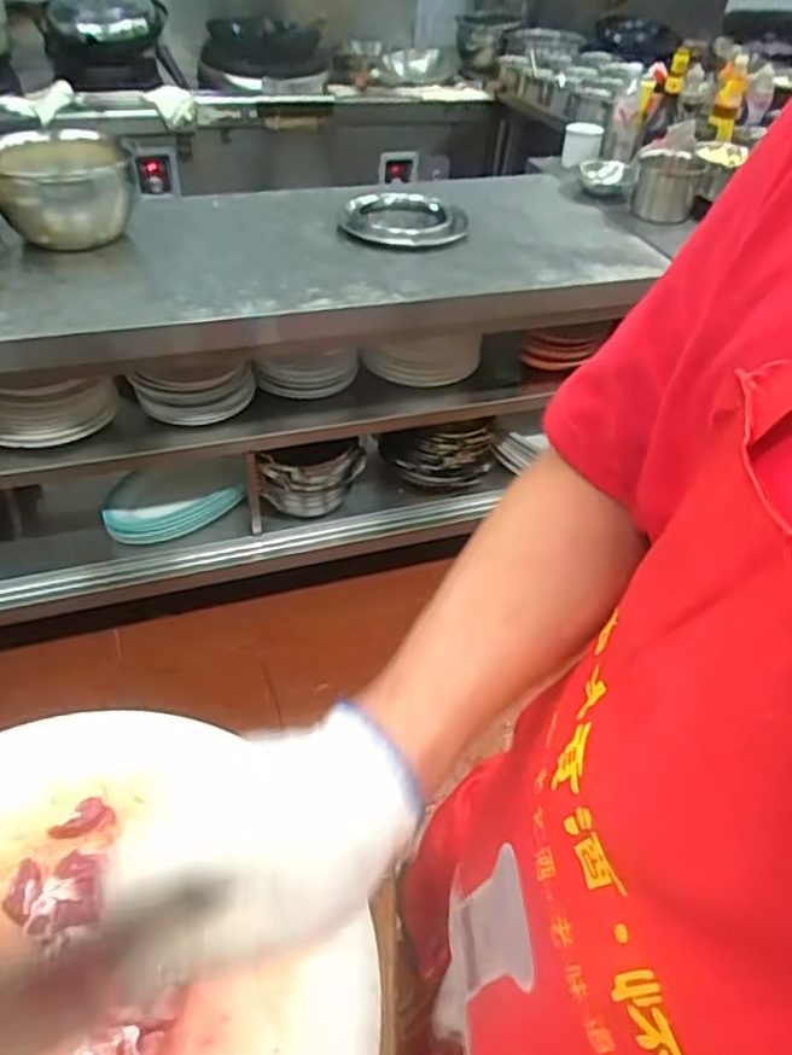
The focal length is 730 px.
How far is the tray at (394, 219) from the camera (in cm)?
152.4
